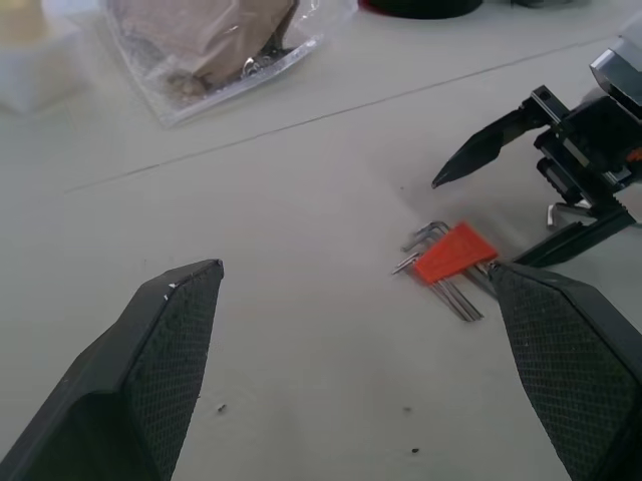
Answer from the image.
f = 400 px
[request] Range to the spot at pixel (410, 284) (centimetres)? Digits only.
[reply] 21.9
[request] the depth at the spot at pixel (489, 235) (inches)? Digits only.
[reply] 9.5
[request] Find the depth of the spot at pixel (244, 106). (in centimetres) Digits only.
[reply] 34.7
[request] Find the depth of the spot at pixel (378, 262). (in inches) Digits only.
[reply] 9.0
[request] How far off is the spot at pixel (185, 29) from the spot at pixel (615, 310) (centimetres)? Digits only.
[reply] 43.4
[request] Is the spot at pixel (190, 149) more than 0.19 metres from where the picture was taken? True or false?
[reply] true
